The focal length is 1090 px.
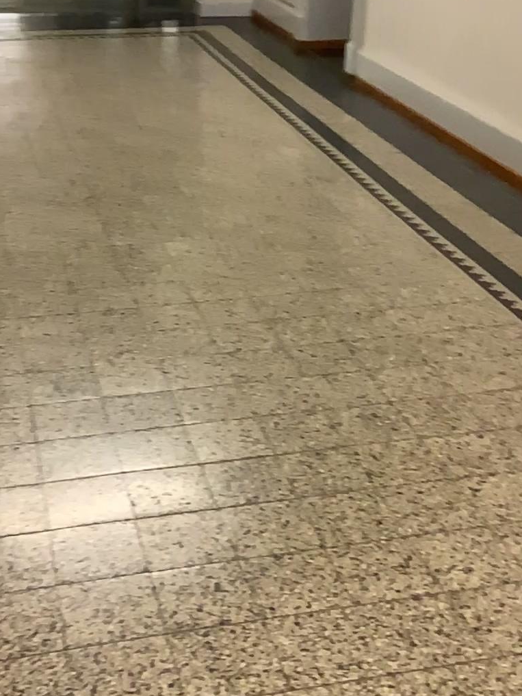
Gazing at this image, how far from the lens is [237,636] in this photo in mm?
2193

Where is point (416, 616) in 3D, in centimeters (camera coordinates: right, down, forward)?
(32, 55, 227)

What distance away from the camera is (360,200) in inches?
183

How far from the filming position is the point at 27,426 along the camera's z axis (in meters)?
2.90

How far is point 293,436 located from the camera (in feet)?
9.52

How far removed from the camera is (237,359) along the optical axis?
3.29 metres

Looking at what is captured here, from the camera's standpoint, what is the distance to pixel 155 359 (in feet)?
10.7

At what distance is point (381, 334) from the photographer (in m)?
3.49

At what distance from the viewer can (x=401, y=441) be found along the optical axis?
2901 millimetres

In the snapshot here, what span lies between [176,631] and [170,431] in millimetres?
784

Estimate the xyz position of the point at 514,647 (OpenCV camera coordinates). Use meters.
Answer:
(0.50, 0.59, 2.20)

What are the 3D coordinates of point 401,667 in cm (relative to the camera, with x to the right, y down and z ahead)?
(27, 61, 213)

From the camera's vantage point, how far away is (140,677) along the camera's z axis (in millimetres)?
2081
